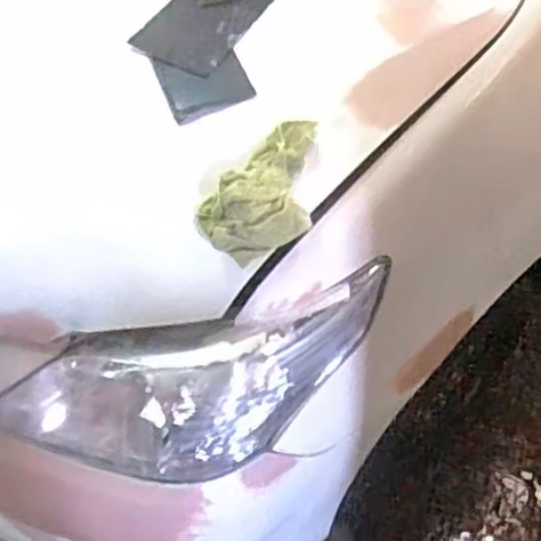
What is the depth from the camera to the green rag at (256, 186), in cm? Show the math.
Opposite edges: (197, 229), (316, 125)
Actual size parallel to the image plane: about 19.4 cm
Apparent size = sqrt((316 - 197)^2 + (229 - 125)^2) = 158 px
Focal length: about 700 px
Depth = focal length * actual size / apparent size = 700 * 19.4 / 158 = 85.9 cm
